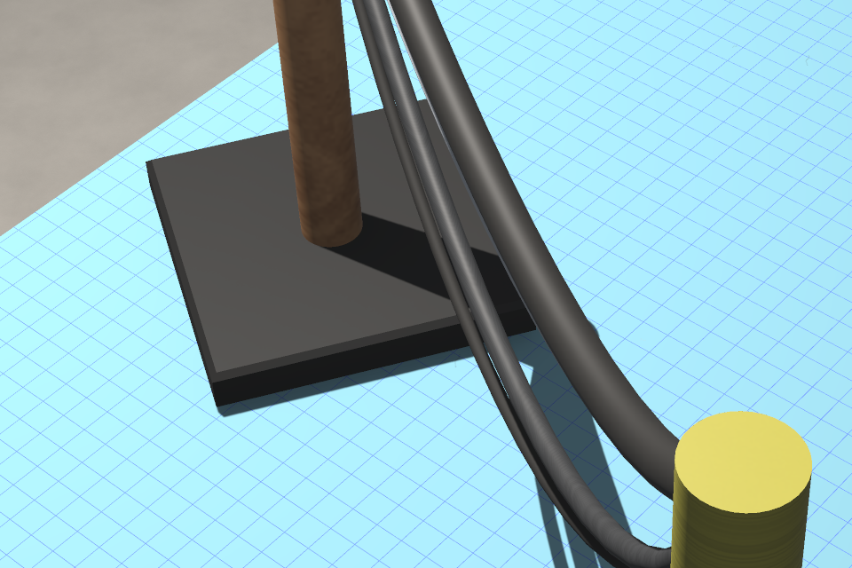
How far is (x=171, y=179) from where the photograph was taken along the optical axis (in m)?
0.751

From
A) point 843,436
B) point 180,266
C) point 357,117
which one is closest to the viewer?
point 843,436

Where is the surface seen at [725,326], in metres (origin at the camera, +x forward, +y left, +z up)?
(0.707, -0.096, -0.014)

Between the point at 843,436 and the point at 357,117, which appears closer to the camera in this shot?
the point at 843,436

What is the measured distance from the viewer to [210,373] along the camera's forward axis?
68.5cm

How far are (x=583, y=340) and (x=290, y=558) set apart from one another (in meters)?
0.252

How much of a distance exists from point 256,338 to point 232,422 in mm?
27

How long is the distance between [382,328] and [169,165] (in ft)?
0.365

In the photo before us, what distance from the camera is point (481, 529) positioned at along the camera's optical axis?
65.2 cm

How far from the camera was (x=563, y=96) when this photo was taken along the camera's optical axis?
79.6cm

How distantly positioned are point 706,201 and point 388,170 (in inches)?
4.27

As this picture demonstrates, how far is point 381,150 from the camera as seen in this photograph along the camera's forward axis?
0.756 metres

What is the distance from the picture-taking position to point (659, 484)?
0.366 m

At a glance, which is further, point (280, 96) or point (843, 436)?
point (280, 96)

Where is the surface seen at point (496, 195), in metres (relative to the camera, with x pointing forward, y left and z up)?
(0.456, -0.015, 0.018)

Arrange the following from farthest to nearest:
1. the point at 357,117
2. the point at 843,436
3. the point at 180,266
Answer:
1. the point at 357,117
2. the point at 180,266
3. the point at 843,436

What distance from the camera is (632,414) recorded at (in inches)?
15.32

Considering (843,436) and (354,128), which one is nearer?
(843,436)

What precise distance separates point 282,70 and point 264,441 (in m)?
0.114

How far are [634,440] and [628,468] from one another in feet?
0.942

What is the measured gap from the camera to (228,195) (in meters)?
0.743

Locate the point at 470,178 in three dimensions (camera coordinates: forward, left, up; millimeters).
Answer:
(464, -9, 22)

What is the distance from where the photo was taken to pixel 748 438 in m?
0.335
